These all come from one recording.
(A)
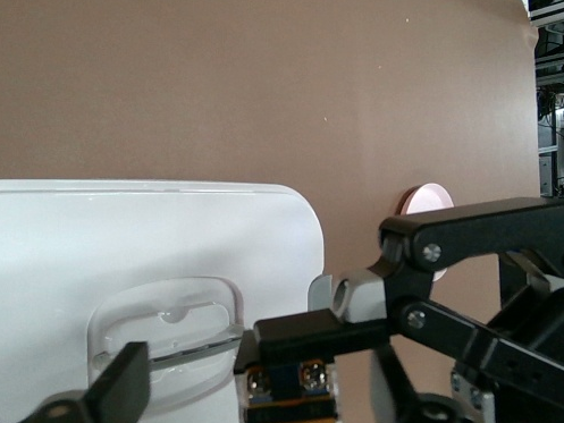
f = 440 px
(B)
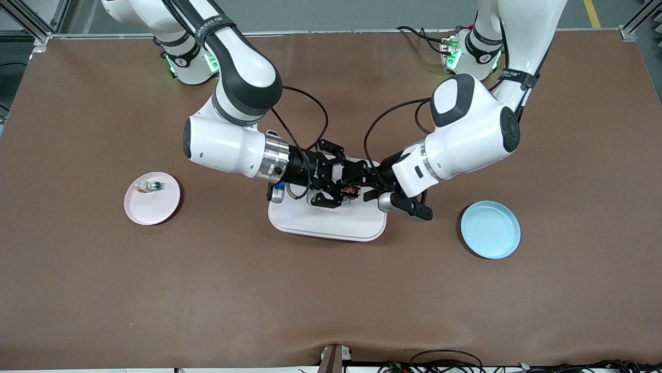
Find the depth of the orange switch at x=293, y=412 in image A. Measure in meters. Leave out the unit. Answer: 0.124
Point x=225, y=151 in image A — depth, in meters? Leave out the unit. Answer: 0.530
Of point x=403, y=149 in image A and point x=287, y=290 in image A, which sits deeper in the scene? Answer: point x=403, y=149 in image A
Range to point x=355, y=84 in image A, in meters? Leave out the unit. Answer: 0.682
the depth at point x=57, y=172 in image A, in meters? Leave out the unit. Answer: 0.410
